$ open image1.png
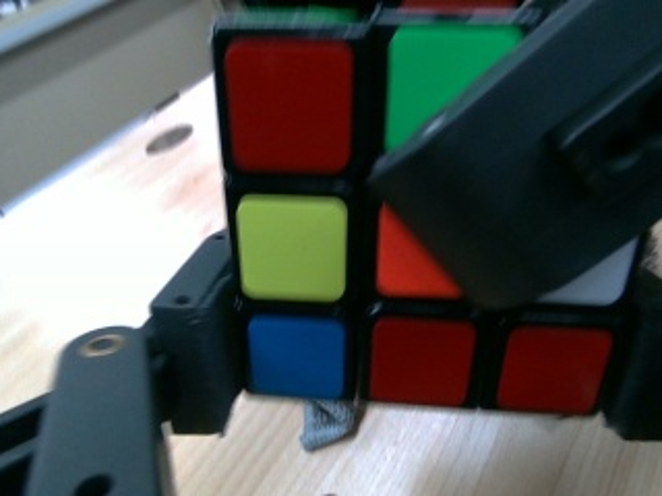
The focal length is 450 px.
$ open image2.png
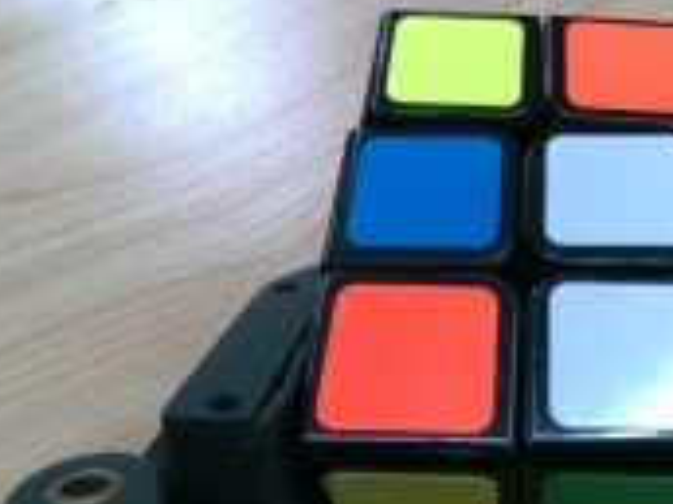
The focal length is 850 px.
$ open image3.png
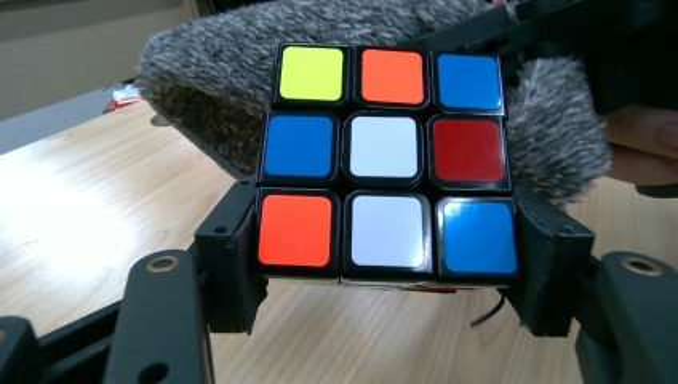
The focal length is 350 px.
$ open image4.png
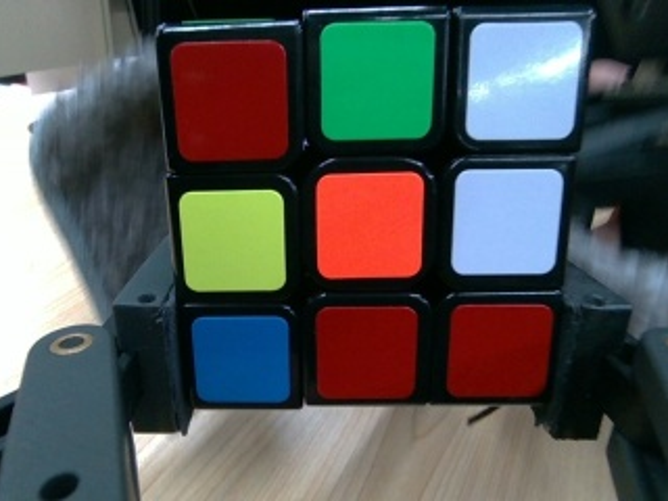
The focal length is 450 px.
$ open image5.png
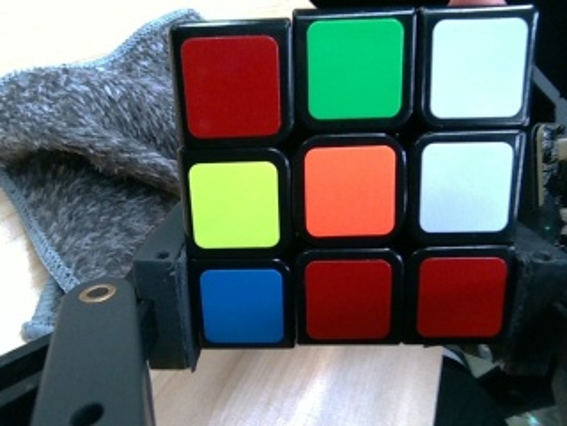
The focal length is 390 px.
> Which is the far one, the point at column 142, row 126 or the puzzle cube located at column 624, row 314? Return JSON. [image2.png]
{"estimate": "point at column 142, row 126"}
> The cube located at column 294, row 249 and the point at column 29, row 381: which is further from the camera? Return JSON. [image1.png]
{"estimate": "point at column 29, row 381"}
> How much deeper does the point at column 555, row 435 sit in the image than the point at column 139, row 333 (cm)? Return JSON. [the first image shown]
{"estimate_cm": 6}
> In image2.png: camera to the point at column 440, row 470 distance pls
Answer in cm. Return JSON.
{"estimate_cm": 7}
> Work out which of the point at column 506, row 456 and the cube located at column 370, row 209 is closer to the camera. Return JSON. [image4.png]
{"estimate": "cube located at column 370, row 209"}
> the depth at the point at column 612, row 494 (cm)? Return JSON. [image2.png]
{"estimate_cm": 7}
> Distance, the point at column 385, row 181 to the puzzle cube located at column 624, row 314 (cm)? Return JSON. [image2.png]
{"estimate_cm": 3}
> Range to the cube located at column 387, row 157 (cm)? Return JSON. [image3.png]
{"estimate_cm": 9}
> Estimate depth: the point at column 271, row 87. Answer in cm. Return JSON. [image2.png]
{"estimate_cm": 19}
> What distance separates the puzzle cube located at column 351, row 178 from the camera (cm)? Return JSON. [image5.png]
{"estimate_cm": 7}
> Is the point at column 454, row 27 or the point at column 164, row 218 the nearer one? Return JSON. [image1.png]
{"estimate": "point at column 454, row 27"}
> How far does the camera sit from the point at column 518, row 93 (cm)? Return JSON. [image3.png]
{"estimate_cm": 12}
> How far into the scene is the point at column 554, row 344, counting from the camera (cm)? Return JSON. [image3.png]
{"estimate_cm": 18}
